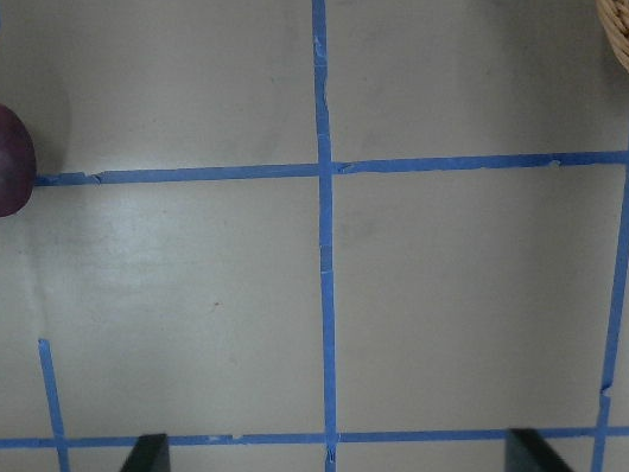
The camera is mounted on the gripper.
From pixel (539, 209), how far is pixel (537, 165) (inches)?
about 1.4 inches
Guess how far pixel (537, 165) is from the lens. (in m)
about 0.431 meters
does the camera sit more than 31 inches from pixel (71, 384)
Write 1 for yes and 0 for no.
0
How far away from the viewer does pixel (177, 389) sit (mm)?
about 476 millimeters
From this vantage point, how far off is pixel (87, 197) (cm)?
about 43.4 centimeters
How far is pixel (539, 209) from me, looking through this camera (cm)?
about 44.0 centimeters
